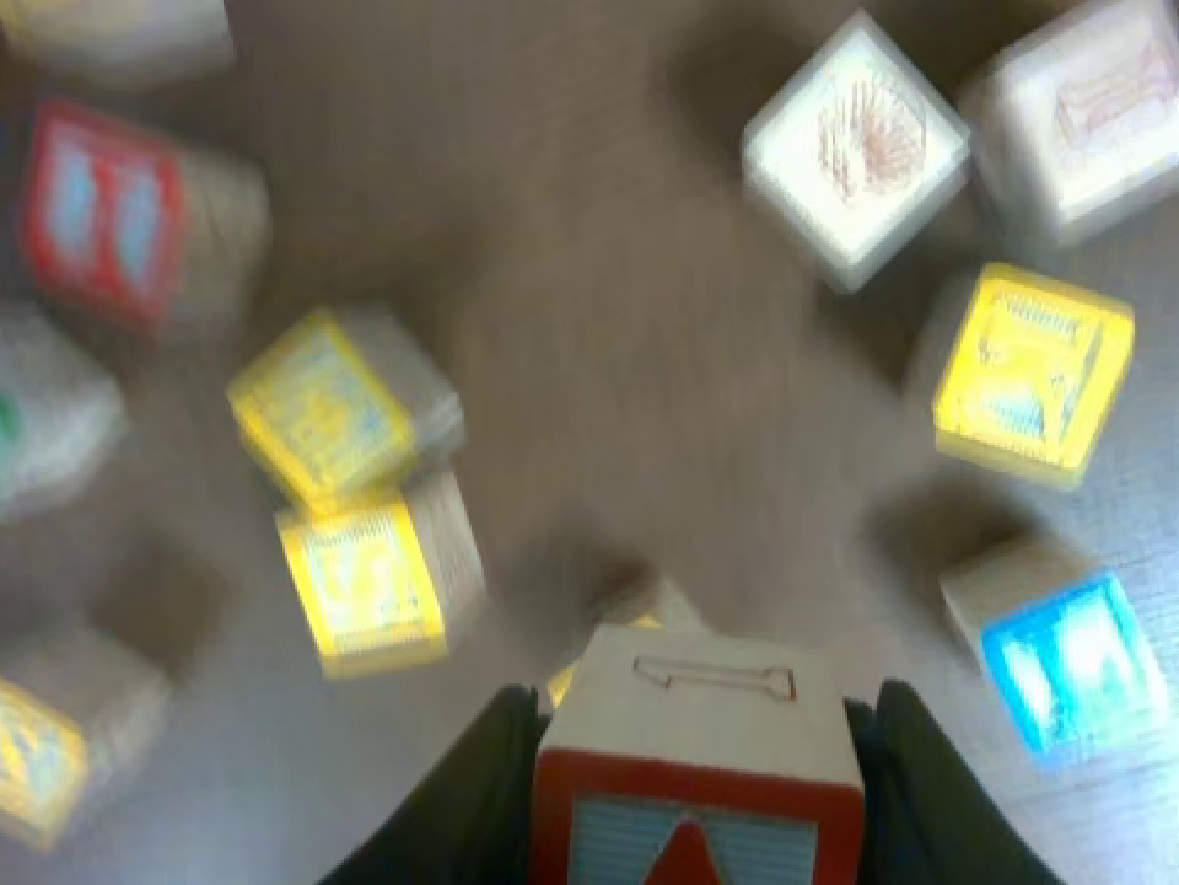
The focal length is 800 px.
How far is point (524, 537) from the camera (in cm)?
20.2
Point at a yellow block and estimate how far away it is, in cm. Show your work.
Position in the image: (1040, 360)
Edges: (956, 349), (1111, 405)
Apparent span = √((1111 − 956)² + (405 − 349)²) = 165 px
Physical span ≈ 3.2 cm
Depth = focal length × physical span ÷ apparent span = 800 × 3.2 ÷ 165 = 15.5 cm
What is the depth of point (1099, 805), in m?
0.201
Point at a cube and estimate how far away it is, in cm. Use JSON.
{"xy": [1089, 109], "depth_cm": 14.3}
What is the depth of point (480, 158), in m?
0.186
